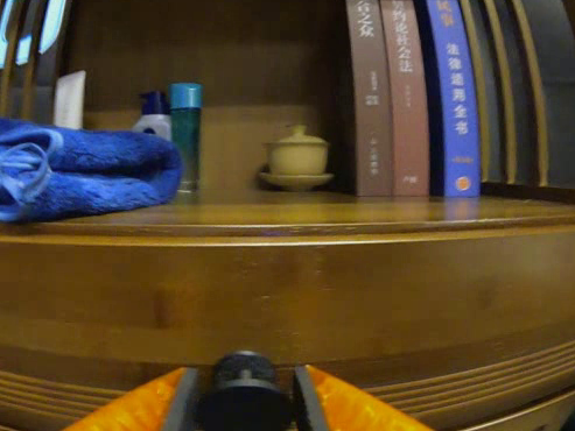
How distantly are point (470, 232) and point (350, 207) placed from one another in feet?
0.287

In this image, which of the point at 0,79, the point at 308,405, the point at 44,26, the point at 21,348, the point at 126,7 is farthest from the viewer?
the point at 126,7

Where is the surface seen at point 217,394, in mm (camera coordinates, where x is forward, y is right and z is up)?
(116, -23, -71)

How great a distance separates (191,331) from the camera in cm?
14.3

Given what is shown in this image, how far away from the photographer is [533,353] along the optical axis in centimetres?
17.0

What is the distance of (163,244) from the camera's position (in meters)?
0.141

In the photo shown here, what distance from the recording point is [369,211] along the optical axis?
21.2cm

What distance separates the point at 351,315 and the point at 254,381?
52 millimetres

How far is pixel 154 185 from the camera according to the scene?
0.890 feet

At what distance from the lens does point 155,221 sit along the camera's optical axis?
167 mm

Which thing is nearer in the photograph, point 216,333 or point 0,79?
point 216,333

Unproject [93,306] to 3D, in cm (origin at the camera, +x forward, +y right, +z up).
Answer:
(13.6, -7.7, -4.3)

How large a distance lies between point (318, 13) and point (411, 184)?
0.335m

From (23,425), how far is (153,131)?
38.5 cm

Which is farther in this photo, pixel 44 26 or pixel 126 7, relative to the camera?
pixel 126 7

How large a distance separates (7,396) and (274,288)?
0.499 feet

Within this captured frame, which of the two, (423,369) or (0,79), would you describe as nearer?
(423,369)

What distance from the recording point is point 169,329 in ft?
0.465

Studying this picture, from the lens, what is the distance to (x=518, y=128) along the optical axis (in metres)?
0.317

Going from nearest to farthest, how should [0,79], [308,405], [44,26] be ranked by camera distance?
1. [308,405]
2. [0,79]
3. [44,26]

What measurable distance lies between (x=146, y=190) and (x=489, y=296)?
8.72 inches

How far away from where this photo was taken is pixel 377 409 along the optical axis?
0.105m

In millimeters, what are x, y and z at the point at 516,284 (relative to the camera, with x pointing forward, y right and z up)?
(164, 115, -39)
